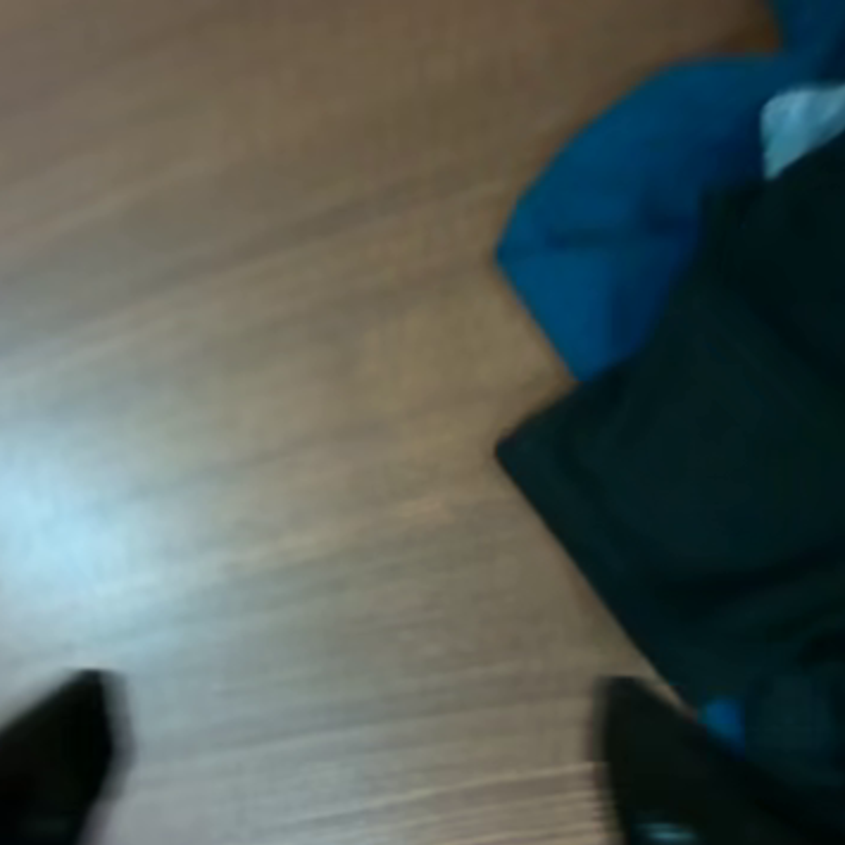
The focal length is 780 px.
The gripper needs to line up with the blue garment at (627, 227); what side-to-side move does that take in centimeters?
11.5 cm right

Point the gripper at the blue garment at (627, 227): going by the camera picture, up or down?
Up

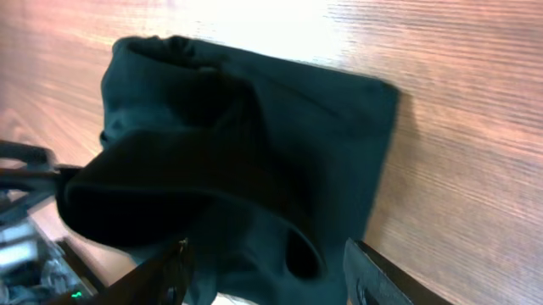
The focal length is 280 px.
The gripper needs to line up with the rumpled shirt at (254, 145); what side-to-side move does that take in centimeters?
1.1 cm left

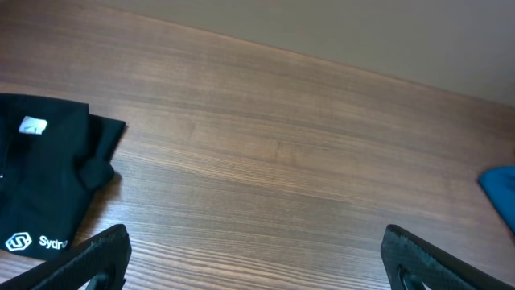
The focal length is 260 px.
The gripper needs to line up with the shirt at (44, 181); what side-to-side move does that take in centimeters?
28.6 cm left

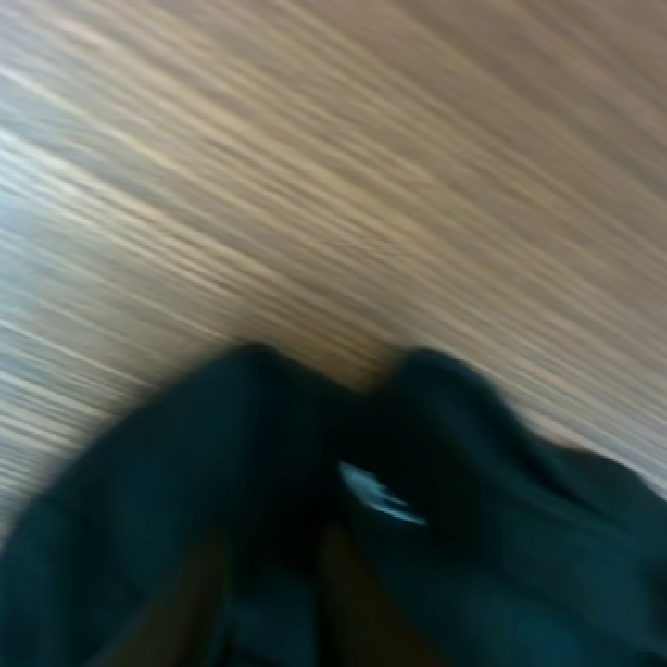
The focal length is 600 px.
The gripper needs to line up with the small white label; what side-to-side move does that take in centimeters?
2.4 cm right

